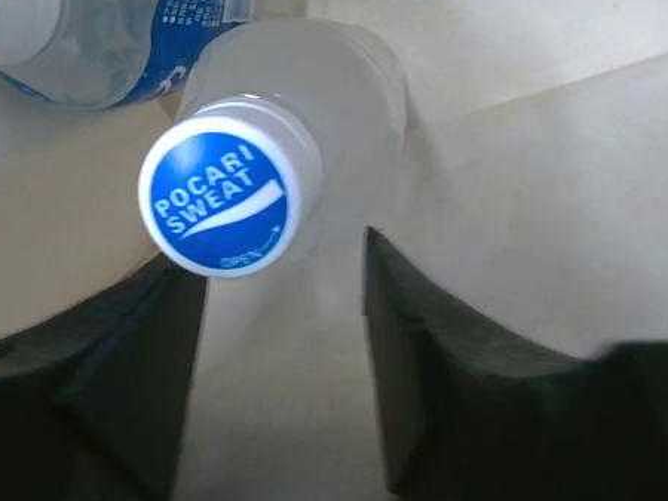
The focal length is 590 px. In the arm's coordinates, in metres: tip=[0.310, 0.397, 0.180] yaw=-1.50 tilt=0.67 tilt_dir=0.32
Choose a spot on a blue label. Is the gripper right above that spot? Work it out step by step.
Blue label: pixel (218, 188)
Where the gripper would land: (356, 136)
Offset right in the image ≈ 0.000 m
Offset up in the image ≈ 0.026 m (measured parallel to the ground, though from here the point appears below the landing spot)
Image right, in the arm's axes = (cos(yaw), sin(yaw)) = (cos(-1.50), sin(-1.50)) = (0.071, -0.997)
Image up, in the arm's axes = (-sin(yaw), cos(yaw)) = (0.997, 0.071)
Move = offset right · image right + offset up · image up = 0.000 · (0.071, -0.997) + 0.026 · (0.997, 0.071) = (0.026, 0.002) m
Goal = tip + move = (0.310, 0.397) + (0.026, 0.002) = (0.336, 0.399) m
Length of the move = √(0.026² + 0.002²) = 0.026 m
Lined up (within 0.02 m)? 0.026 ≥ 0.02, so no
